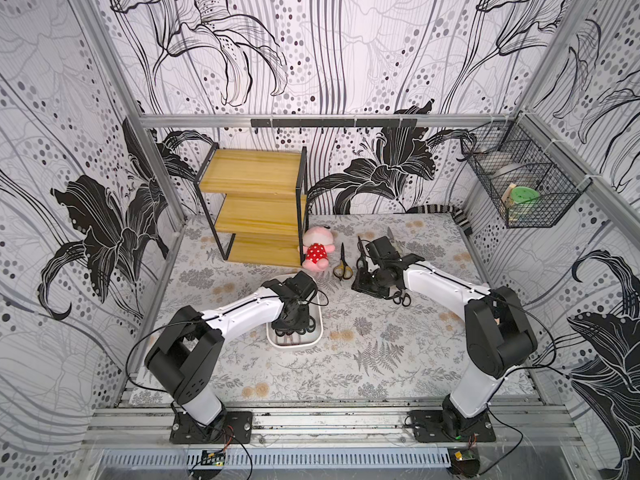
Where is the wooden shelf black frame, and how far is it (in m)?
(254, 202), 1.064 m
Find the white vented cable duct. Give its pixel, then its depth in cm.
(316, 458), 71.5 cm
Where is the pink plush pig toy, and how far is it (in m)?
(317, 241), 1.079 m
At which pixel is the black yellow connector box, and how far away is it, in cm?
(465, 463), 71.8 cm
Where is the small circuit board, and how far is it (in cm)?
(207, 458), 73.6 cm
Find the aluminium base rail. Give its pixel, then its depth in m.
(516, 426), 0.756 m
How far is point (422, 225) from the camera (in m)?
1.208
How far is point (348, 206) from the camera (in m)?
1.251
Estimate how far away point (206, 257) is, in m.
1.108
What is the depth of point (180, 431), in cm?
74.8
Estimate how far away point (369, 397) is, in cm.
80.2
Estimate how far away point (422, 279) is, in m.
0.615
